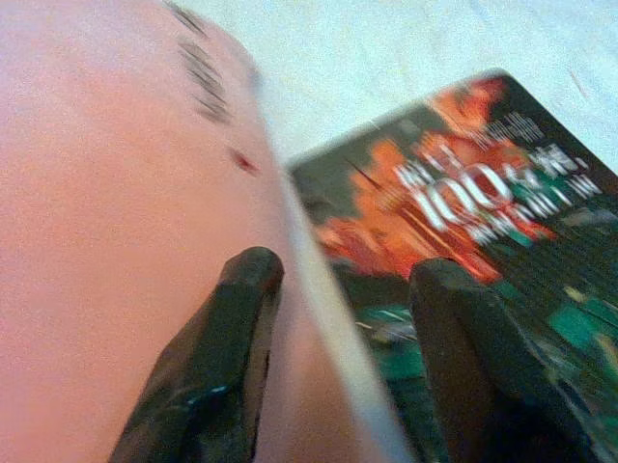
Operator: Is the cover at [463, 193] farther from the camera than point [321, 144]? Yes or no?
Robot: no
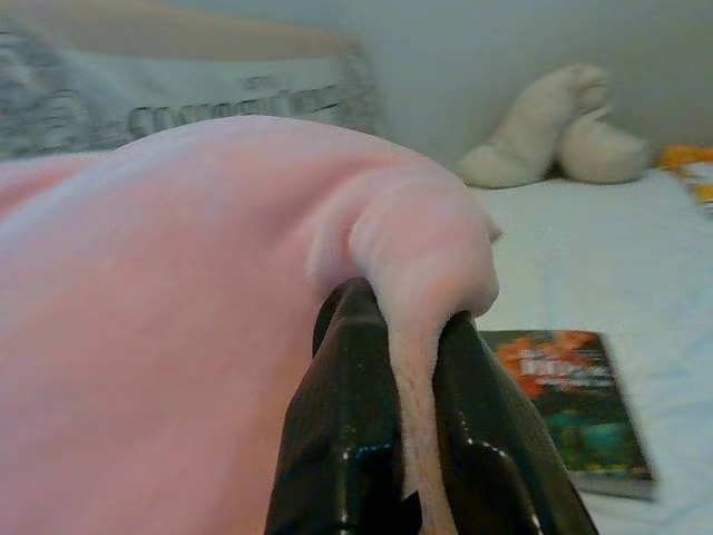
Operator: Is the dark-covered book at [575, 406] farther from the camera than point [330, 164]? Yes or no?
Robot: yes
